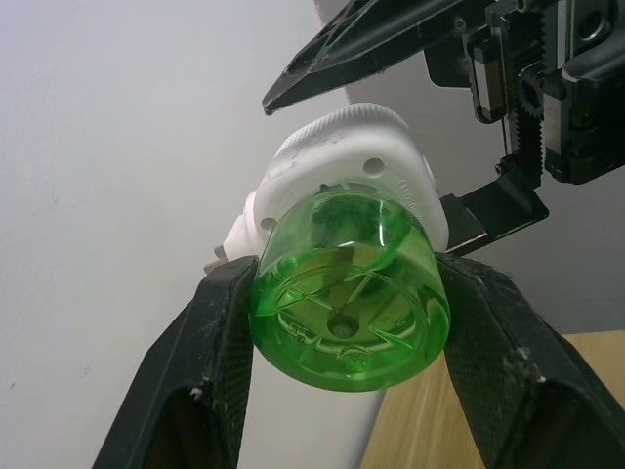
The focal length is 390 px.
the camera and the spot at (21, 139) more than 150 mm apart?
A: No B: Yes
Answer: B
In terms of depth, which comes first from the camera: the spot at (363, 421) or the spot at (180, 316)?
A: the spot at (180, 316) B: the spot at (363, 421)
Answer: A
How far away from the viewer does the spot at (135, 156) sit?
A: 177 mm B: 305 mm
Answer: B
